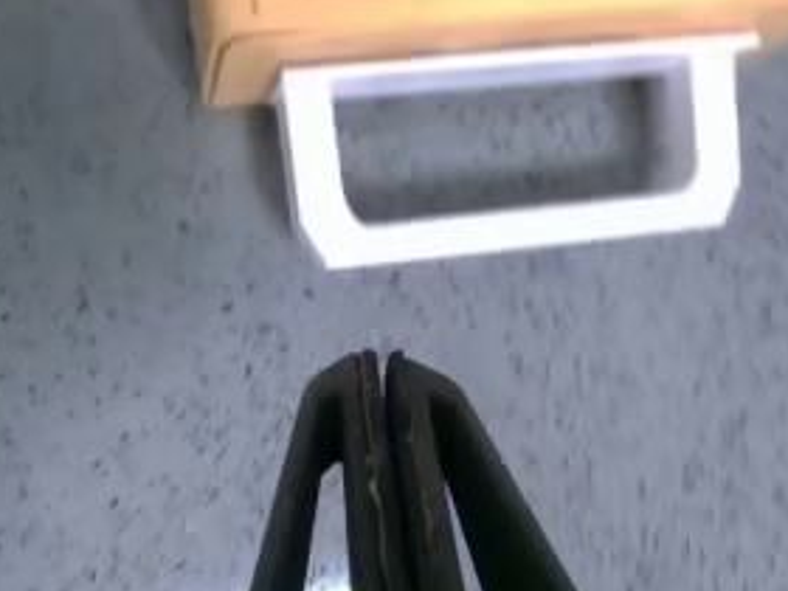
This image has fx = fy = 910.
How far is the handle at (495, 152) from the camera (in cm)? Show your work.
Actual size ≈ 14.6 cm
Edge pixels: (284, 170), (736, 133)
Size in pixels = √((736 - 284)² + (170 - 133)²) = 454 px
Distance = focal length × actual size / size in pixels = 910 × 14.6 / 454 = 29.3 cm
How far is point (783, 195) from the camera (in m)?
0.342
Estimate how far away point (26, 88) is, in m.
0.293
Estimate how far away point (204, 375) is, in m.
0.311
